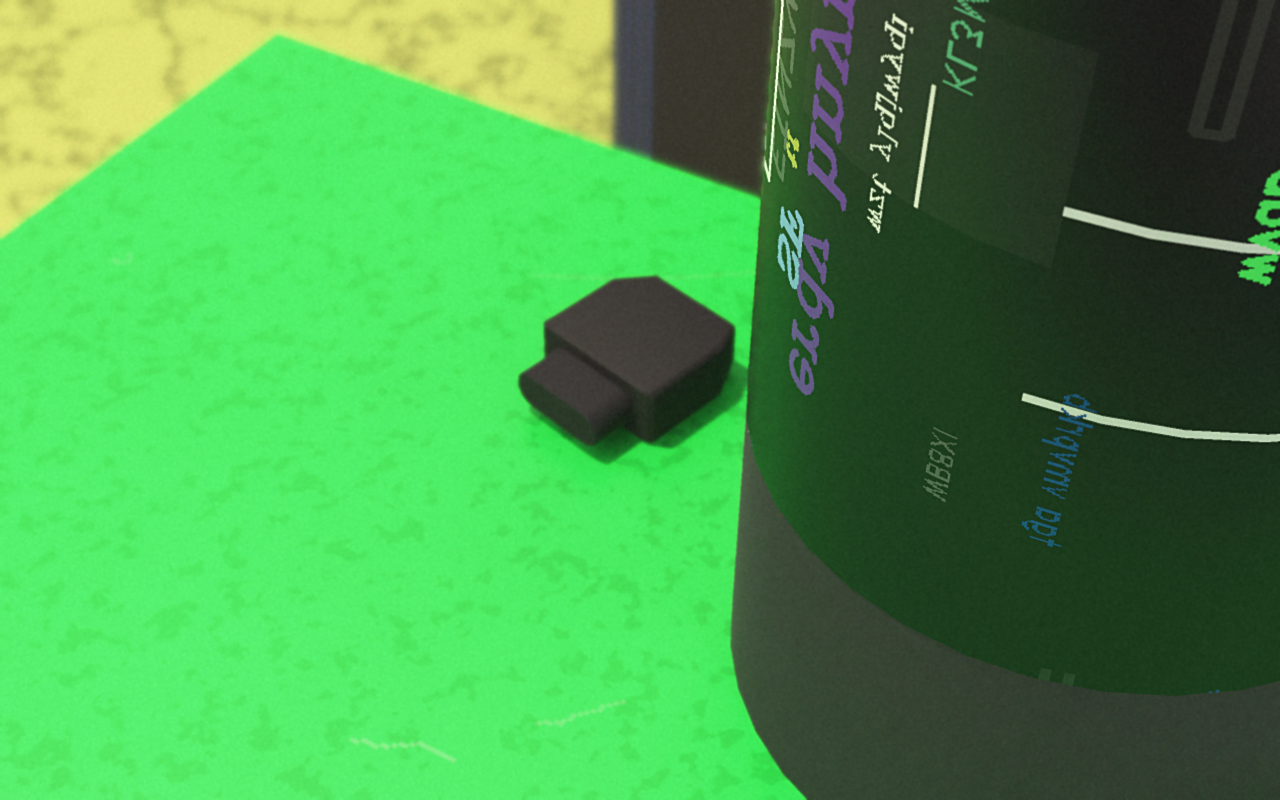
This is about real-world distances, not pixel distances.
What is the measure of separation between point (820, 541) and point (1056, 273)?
4.9cm

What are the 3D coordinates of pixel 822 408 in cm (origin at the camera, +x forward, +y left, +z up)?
(16.6, -1.7, -0.1)

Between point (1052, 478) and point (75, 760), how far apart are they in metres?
0.122

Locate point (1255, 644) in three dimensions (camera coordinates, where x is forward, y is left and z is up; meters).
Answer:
(0.162, -0.057, -0.023)

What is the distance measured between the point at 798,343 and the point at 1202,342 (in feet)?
0.137

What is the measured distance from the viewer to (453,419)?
0.250 m

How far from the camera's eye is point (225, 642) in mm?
220

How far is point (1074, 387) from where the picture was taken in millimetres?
143

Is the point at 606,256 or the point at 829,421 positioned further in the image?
the point at 606,256

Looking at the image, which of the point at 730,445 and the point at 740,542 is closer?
the point at 740,542

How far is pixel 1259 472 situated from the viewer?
0.145 m

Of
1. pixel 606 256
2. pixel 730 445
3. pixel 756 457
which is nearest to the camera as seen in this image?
pixel 756 457

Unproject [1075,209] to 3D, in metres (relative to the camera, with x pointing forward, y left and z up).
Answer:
(0.132, -0.033, 0.014)

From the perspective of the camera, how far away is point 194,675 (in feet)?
0.710

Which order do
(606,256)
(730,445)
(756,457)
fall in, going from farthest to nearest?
(606,256)
(730,445)
(756,457)

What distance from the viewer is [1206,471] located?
0.146 m

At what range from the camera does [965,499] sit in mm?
157

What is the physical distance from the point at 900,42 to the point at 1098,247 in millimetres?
22

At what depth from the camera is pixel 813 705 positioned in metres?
0.193

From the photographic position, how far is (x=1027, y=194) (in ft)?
0.438

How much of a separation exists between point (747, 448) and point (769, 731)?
3.6 cm

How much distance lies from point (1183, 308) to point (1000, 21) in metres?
0.027
